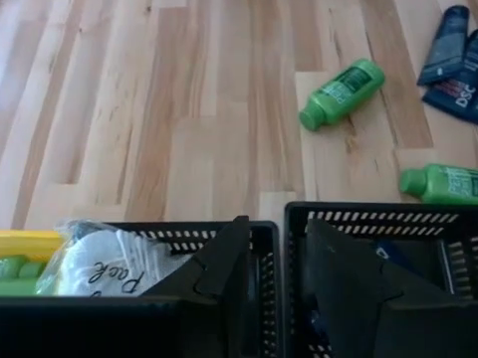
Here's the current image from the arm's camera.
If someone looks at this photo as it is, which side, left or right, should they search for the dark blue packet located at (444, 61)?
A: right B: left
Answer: A
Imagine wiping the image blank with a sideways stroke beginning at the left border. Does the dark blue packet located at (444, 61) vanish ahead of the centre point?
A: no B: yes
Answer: A
